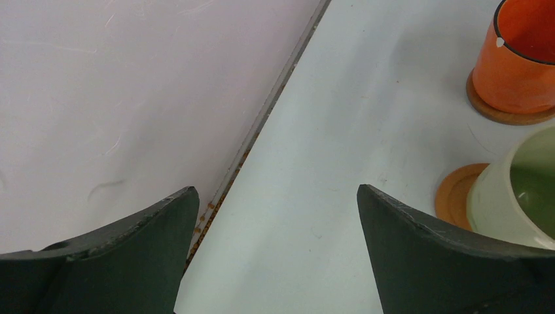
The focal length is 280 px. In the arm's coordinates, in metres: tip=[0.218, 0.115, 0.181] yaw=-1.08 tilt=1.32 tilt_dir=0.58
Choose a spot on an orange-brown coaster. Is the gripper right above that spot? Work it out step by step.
Orange-brown coaster: at (513, 119)
Going straight down, the gripper lands at: (335, 240)
Error right in the picture ≈ 0.188 m
Error up in the picture ≈ 0.103 m
Picture right, in the arm's axes = (cos(yaw), sin(yaw)) = (cos(-1.08), sin(-1.08)) = (0.471, -0.882)
Picture up, in the arm's axes = (-sin(yaw), cos(yaw)) = (0.882, 0.471)
Move = error right × picture right + error up × picture up = 0.188 × (0.471, -0.882) + 0.103 × (0.882, 0.471) = (0.179, -0.117) m
Goal = tip + move = (0.218, 0.115) + (0.179, -0.117) = (0.397, -0.002) m
Length of the move = √(0.179² + (-0.117)²) = 0.214 m
Lined up (within 0.02 m)? 0.214 ≥ 0.02, so no
